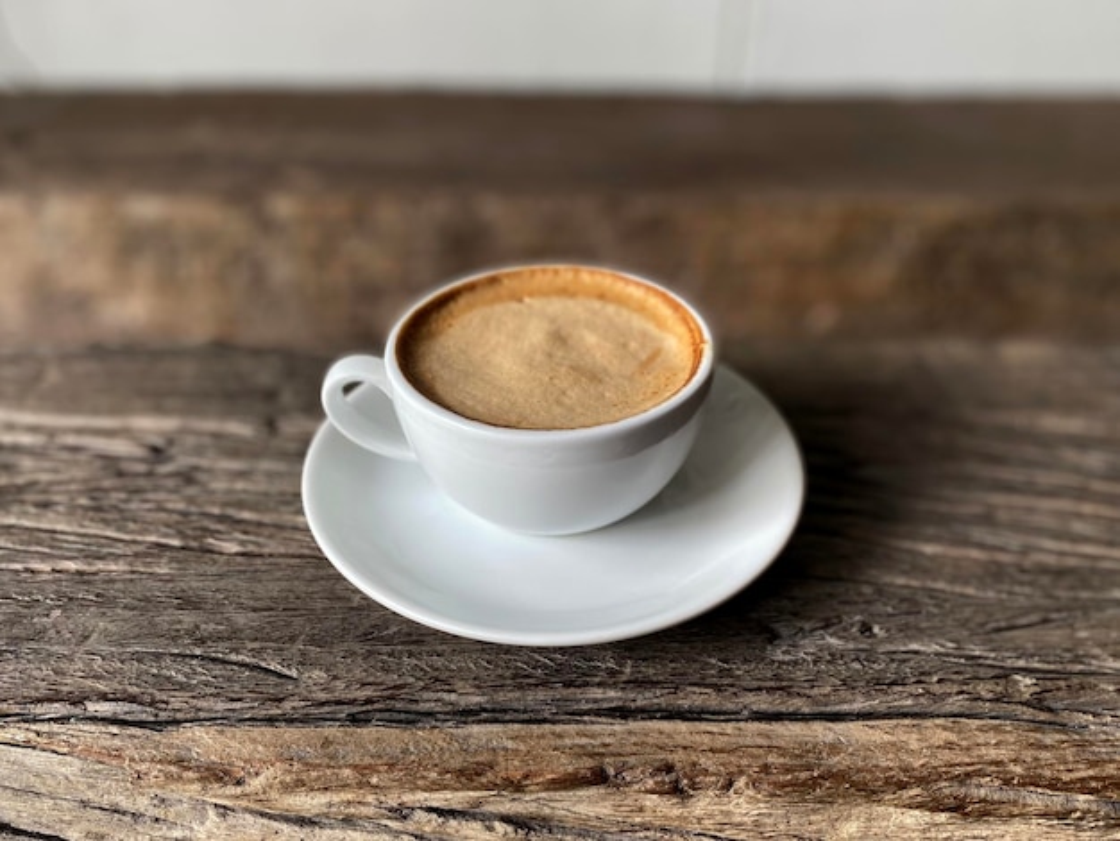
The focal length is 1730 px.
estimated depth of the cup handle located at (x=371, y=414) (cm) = 56.1
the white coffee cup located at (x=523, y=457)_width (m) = 0.103
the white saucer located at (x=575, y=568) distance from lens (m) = 0.511
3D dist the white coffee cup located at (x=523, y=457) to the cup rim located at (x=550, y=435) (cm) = 1.0
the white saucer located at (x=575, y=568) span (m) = 0.142
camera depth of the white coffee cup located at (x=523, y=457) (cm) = 48.9
